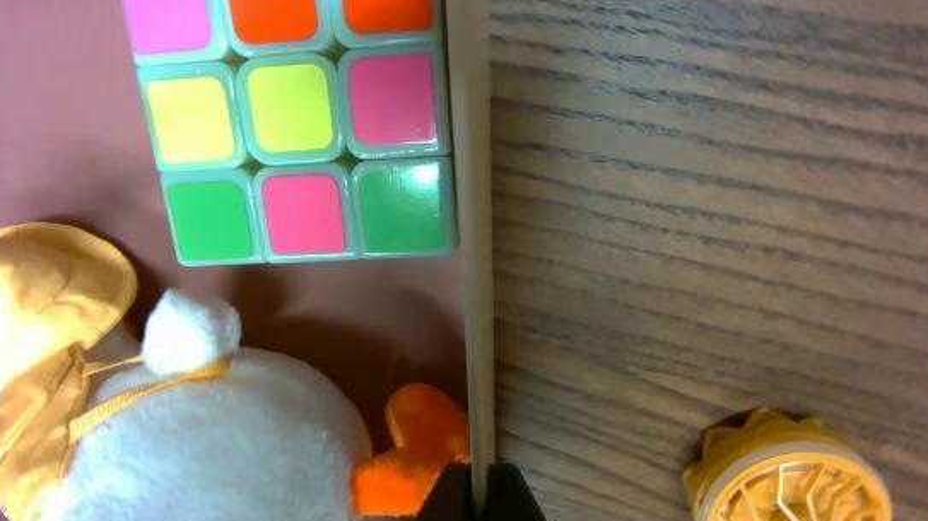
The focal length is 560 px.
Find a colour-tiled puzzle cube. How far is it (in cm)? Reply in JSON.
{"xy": [294, 79], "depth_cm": 10.2}
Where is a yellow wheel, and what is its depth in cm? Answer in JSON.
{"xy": [792, 506], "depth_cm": 15.3}
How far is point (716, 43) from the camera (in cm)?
14.2
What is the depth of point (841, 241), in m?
0.15
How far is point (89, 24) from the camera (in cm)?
15.0
